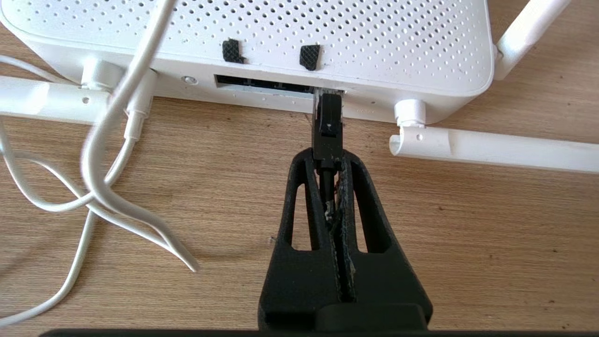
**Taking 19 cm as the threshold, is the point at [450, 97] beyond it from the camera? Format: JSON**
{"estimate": false}

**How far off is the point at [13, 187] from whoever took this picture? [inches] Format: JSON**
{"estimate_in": 5.1}

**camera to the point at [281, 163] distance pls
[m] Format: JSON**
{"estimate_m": 0.149}

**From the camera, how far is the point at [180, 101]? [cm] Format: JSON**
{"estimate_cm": 14.9}

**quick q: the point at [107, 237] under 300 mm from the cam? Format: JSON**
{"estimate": true}

